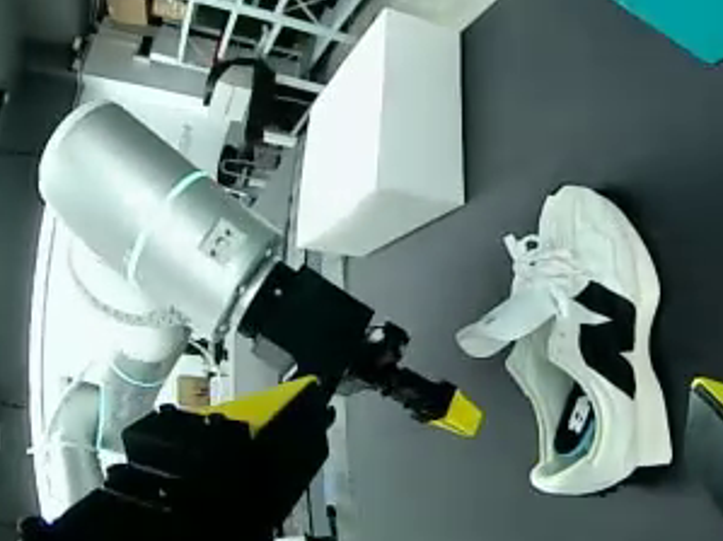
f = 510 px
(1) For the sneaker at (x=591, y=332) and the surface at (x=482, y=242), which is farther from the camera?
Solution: The surface at (x=482, y=242)
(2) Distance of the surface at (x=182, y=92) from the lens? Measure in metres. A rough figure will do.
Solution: About 4.60 meters
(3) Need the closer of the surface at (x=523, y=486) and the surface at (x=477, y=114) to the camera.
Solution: The surface at (x=523, y=486)
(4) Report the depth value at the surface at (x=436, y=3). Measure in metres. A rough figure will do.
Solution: About 2.64 meters
